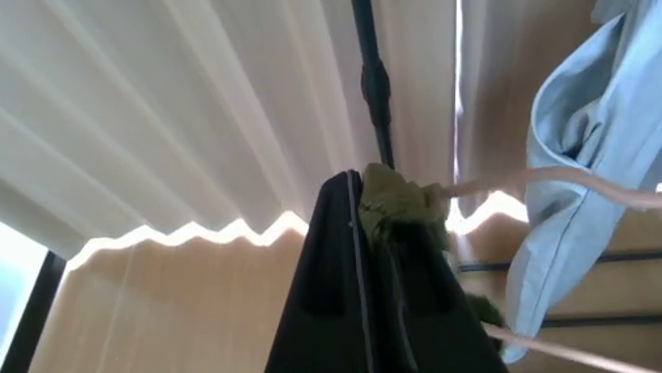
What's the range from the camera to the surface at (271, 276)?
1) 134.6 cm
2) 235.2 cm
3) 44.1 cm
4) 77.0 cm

1

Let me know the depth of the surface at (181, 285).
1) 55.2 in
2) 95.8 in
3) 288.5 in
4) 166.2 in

1

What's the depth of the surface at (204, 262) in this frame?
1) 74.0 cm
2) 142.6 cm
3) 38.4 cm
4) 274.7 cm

2

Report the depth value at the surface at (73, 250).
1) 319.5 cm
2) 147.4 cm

2

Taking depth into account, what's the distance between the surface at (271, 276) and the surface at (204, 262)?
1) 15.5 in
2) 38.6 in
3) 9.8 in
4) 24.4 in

3

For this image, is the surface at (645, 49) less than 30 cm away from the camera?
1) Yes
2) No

2

